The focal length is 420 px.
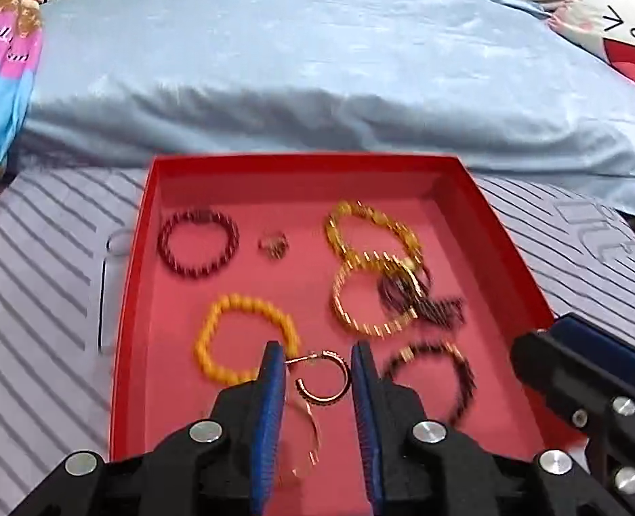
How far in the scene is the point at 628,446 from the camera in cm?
7.0

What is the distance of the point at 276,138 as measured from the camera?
429mm

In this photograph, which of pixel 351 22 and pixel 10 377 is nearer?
pixel 10 377

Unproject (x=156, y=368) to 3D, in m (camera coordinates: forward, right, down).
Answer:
(0.225, -0.094, 0.065)

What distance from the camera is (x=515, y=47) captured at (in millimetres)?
658

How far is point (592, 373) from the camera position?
99mm

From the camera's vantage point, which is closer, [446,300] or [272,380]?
[272,380]

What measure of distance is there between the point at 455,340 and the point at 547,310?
2.54 inches

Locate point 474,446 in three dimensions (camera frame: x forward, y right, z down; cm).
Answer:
(7.2, 3.1, 3.7)

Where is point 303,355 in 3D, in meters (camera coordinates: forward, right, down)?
(0.243, -0.008, 0.058)

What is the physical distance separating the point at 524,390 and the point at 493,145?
0.318 m

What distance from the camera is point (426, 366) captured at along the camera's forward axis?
246 mm

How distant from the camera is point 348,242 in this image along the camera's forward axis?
12.17 inches

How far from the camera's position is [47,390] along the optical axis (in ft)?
0.666

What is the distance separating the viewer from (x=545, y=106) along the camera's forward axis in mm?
483

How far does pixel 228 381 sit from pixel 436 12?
31.39 inches

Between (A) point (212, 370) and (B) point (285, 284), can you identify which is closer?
(A) point (212, 370)

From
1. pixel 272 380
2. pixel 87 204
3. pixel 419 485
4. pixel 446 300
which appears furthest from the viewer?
pixel 87 204

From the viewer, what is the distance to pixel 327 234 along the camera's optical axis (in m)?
0.309

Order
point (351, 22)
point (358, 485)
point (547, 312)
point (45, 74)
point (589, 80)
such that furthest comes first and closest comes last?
point (589, 80) > point (351, 22) > point (45, 74) > point (547, 312) > point (358, 485)

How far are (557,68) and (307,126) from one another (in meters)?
0.553

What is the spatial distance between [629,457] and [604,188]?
1.879 feet

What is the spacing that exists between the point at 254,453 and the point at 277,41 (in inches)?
20.07
